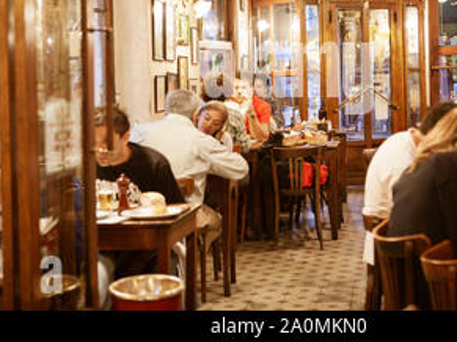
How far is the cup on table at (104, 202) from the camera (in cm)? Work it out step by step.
Edges: (106, 189), (106, 211)
Physical span ≈ 11.3 cm
Apparent span = 211 - 189 = 22 px
Focal length ≈ 810 px
Distance = focal length · physical span / apparent span = 810 · 11.3 / 22 = 416.0 cm
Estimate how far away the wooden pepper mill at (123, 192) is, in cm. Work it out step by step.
Edges: (122, 174), (123, 211)
Physical span ≈ 19.5 cm
Apparent span = √((123 - 122)² + (211 - 174)²) = 37 px
Distance = focal length · physical span / apparent span = 810 · 19.5 / 37 = 426.9 cm
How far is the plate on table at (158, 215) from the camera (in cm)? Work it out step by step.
Edges: (120, 215), (187, 209)
Physical span ≈ 34.6 cm
Apparent span = √((187 - 120)² + (215 - 209)²) = 67 px
Distance = focal length · physical span / apparent span = 810 · 34.6 / 67 = 418.3 cm
